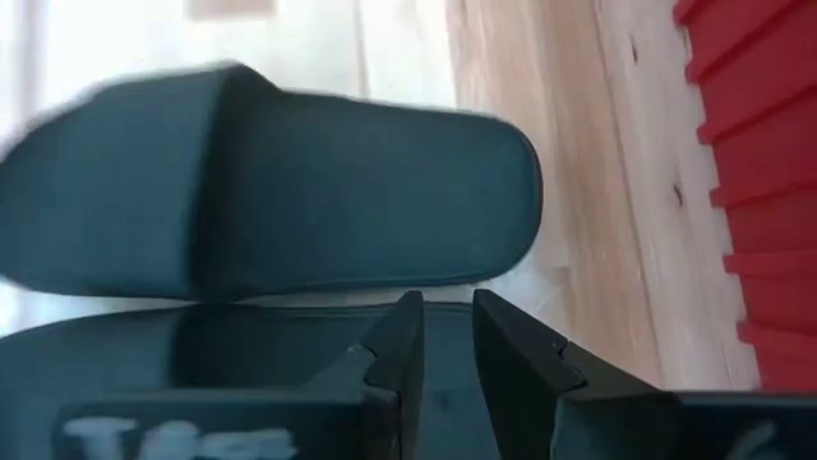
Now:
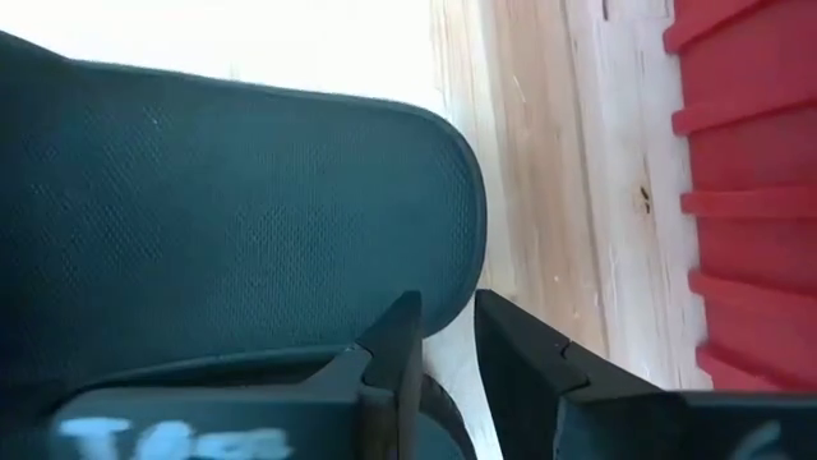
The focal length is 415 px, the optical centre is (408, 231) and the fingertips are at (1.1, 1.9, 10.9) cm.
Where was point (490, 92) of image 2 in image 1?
[546, 114]
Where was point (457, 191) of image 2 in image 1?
[521, 183]
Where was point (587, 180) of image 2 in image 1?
[627, 179]
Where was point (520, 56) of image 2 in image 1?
[568, 88]
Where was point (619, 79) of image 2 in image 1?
[649, 104]
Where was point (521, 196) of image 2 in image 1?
[571, 188]
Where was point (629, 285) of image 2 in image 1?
[669, 265]
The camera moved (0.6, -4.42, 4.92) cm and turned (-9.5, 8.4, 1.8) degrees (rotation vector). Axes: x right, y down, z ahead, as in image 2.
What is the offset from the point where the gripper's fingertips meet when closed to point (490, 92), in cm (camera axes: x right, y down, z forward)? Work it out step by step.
In image 1: (546, 114)
Lens distortion: small
Corrected for the turn = (546, 114) rotated by (9.5, -8.4, -1.8) degrees = (483, 38)
Parallax in y = 38 - 92 = -54 px
Pixels from centre = 38 - 231 = -193 px
Depth = (focal length × move down - pixels from centre × move ahead) / parallax = (415 × (-4.42) - (-193) × 4.92) / (-54) = (-1834.3 - (-949.56)) / (-54) = -884.74 / (-54) = 16.4 cm
Right of the camera = (x - centre x) × depth / focal length = (490 - 408) × 16.4 / 415 = 3.2 cm
Down from the camera = (y - centre y) × depth / focal length = (92 - 231) × 16.4 / 415 = -5.5 cm
Offset = (right, down, depth) - fingertips = (3.2, -5.5, 16.4) - (1.1, 1.9, 10.9) = (2.1, -7.4, 5.5) cm
Between the fingers? no
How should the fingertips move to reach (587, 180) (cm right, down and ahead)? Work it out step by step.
In image 1: (627, 179)
Lens distortion: small
Corrected for the turn = (627, 179) rotated by (9.5, -8.4, -1.8) degrees = (558, 107)
Parallax in y = 107 - 180 = -73 px
Pixels from centre = 107 - 231 = -124 px
Depth = (focal length × move down - pixels from centre × move ahead) / parallax = (415 × (-4.42) - (-124) × 4.92) / (-73) = (-1834.3 - (-610.08)) / (-73) = -1224.22 / (-73) = 16.8 cm
Right of the camera = (x - centre x) × depth / focal length = (587 - 408) × 16.8 / 415 = 7.2 cm
Down from the camera = (y - centre y) × depth / focal length = (180 - 231) × 16.8 / 415 = -2.1 cm
Offset = (right, down, depth) - fingertips = (7.2, -2.1, 16.8) - (1.1, 1.9, 10.9) = (6.1, -4.0, 5.9) cm
Between the fingers? no
